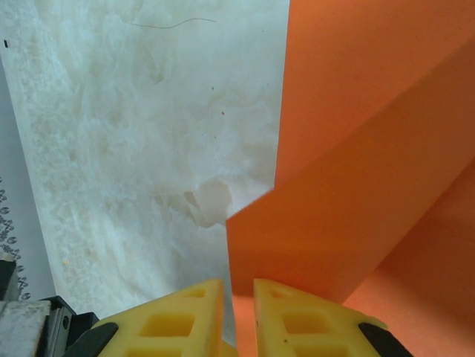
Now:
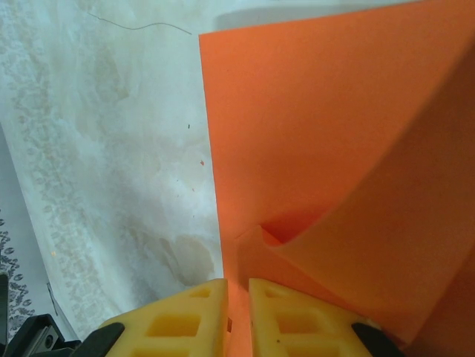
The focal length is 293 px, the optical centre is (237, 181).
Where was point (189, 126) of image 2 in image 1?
[213, 88]
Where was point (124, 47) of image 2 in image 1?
[161, 42]
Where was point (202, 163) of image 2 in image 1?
[223, 113]
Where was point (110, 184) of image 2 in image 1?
[139, 161]
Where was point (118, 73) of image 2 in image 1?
[154, 63]
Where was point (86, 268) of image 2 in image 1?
[105, 261]
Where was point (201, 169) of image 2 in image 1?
[222, 118]
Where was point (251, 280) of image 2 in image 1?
moved
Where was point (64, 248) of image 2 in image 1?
[83, 250]
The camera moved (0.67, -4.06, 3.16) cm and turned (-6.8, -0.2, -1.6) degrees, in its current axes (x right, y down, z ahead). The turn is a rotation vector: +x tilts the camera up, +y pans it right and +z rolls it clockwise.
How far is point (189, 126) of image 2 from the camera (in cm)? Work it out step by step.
Same point in image 1: (213, 88)
Lens distortion: small
Without the rotation = (213, 88) rotated by (6.8, 0.2, 1.6) degrees = (216, 47)
Parallax in y = 47 - 126 = -79 px
Pixels from centre = 47 - 181 = -134 px
Depth = (focal length × move down - pixels from centre × move ahead) / parallax = (293 × (-4.06) - (-134) × 3.16) / (-79) = (-1189.58 - (-423.44)) / (-79) = -766.14 / (-79) = 9.7 cm
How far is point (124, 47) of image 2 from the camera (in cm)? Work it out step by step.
Same point in image 1: (161, 42)
Lens distortion: small
Without the rotation = (161, 42) rotated by (6.8, 0.2, 1.6) degrees = (162, -5)
Parallax in y = -5 - 47 = -52 px
Pixels from centre = -5 - 181 = -186 px
Depth = (focal length × move down - pixels from centre × move ahead) / parallax = (293 × (-4.06) - (-186) × 3.16) / (-52) = (-1189.58 - (-587.76)) / (-52) = -601.82 / (-52) = 11.6 cm
